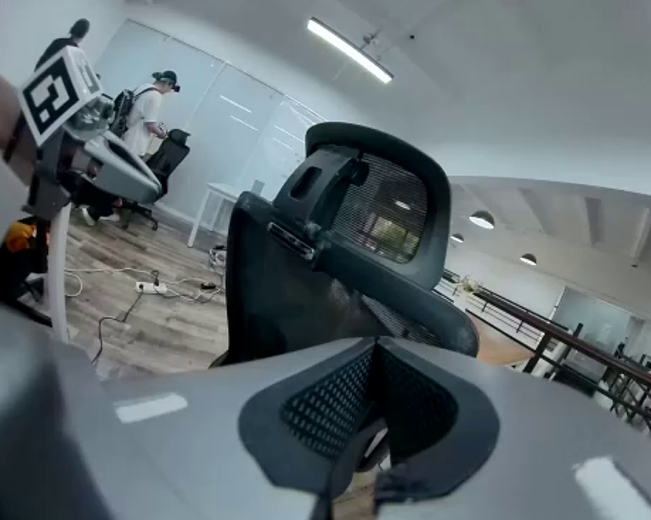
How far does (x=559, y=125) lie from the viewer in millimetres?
1013

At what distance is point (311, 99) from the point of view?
3144 mm

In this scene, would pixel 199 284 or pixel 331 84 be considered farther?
pixel 331 84

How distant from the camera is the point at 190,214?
320.6cm

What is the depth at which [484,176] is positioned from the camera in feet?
5.995

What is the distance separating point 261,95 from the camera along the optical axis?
114.59 inches

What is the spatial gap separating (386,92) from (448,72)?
1.253 m

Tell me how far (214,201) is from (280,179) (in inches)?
42.43

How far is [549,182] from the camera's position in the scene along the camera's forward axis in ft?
3.774

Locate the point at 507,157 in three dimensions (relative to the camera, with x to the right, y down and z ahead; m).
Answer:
(1.880, -1.063, 1.576)

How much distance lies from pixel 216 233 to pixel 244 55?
9.382 feet

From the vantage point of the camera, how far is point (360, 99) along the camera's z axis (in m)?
3.359

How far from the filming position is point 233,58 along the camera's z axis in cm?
253.2

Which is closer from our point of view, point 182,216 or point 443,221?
point 443,221

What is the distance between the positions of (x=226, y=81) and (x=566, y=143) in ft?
14.740

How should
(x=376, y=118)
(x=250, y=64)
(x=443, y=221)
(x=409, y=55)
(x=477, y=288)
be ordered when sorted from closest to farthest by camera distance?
(x=443, y=221), (x=477, y=288), (x=409, y=55), (x=250, y=64), (x=376, y=118)

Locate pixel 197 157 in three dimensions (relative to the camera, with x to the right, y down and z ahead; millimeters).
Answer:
(-2025, -1480, 2971)

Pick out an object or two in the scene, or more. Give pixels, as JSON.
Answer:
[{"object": "chair", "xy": [332, 257]}]
